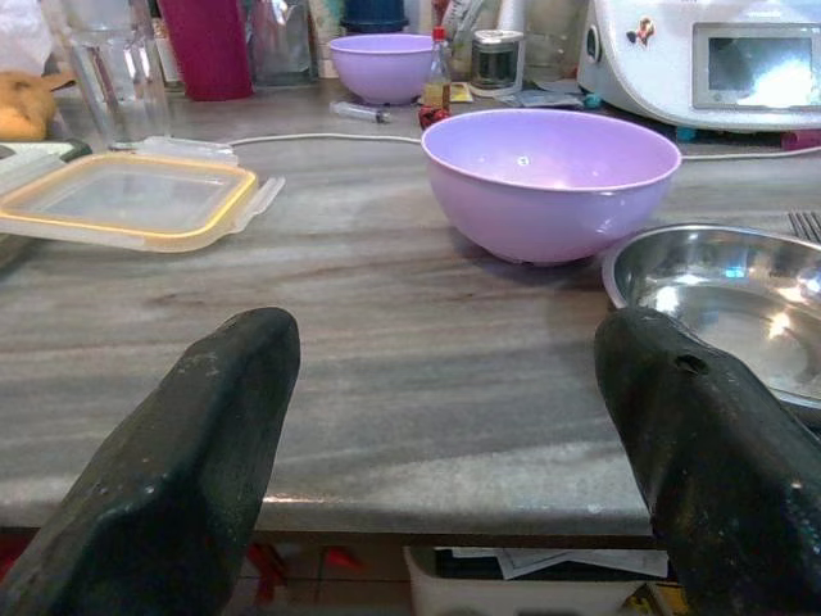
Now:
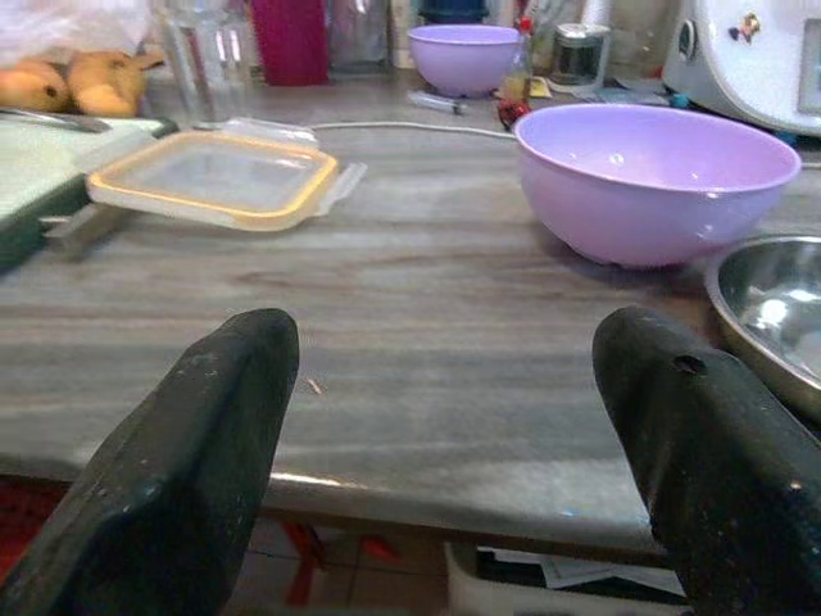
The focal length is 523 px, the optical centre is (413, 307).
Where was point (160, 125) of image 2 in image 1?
[71, 147]
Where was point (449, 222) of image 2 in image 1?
[367, 231]
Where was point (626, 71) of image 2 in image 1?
[545, 73]
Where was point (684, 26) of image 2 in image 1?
[590, 30]
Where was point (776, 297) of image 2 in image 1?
[667, 283]
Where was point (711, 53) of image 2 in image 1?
[613, 56]
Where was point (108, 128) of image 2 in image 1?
[12, 154]
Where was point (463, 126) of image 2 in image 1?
[385, 134]
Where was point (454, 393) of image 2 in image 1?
[365, 399]
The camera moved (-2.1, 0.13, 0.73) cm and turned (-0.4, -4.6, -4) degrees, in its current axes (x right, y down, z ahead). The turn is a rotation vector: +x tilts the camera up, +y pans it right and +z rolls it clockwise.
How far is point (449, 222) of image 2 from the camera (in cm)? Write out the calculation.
Same point in image 1: (367, 231)
Lens distortion: small
Corrected for the turn = (367, 231) rotated by (0.4, 4.6, 4) degrees = (415, 226)
Parallax in x = 415 - 449 = -34 px
Pixels from centre = 415 - 413 = 2 px
Depth = (focal length * move right - pixels from centre * move ahead) / parallax = (523 * (-2.1) - 2 * 0.73) / (-34) = (-1098.3 - 1.46) / (-34) = -1099.76 / (-34) = 32.3 cm
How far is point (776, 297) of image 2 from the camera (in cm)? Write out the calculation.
Same point in image 1: (667, 283)
Lens distortion: small
Corrected for the turn = (667, 283) rotated by (0.4, 4.6, 4) degrees = (722, 298)
Parallax in x = 722 - 776 = -54 px
Pixels from centre = 722 - 413 = 309 px
Depth = (focal length * move right - pixels from centre * move ahead) / parallax = (523 * (-2.1) - 309 * 0.73) / (-54) = (-1098.3 - 225.57) / (-54) = -1323.87 / (-54) = 24.5 cm
